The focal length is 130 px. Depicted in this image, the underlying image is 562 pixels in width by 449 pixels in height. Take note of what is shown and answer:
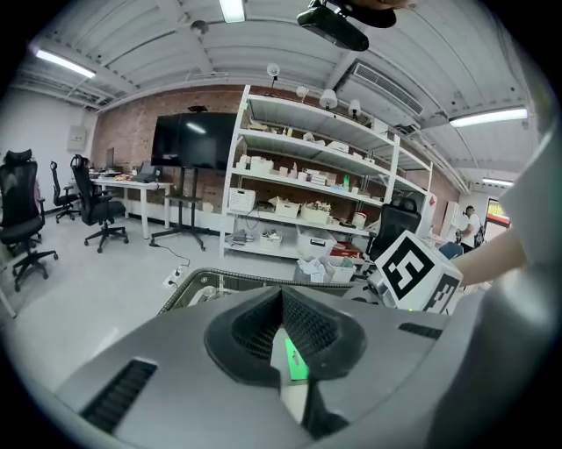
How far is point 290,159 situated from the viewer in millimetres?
1802

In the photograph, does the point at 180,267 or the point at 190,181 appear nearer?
the point at 180,267

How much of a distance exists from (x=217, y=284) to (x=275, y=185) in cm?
173.2

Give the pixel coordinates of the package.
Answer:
(293,359)

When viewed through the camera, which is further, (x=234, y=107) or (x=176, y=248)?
(x=234, y=107)

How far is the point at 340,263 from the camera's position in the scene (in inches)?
60.97

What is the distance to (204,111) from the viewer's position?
1268mm

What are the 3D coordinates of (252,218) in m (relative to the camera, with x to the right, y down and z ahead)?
(-0.400, -0.070, 1.931)

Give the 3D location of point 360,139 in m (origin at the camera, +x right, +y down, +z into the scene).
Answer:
(1.113, -1.156, 1.483)

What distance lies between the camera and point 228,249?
1.677m

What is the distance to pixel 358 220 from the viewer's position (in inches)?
63.23

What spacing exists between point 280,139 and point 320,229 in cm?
128.2

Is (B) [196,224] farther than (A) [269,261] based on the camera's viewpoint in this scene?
Yes

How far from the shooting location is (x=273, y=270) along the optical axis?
4.765 ft

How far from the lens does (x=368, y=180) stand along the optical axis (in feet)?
6.227

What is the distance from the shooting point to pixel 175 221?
1.906 m

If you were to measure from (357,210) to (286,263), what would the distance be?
145.8 centimetres

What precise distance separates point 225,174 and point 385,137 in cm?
231.1
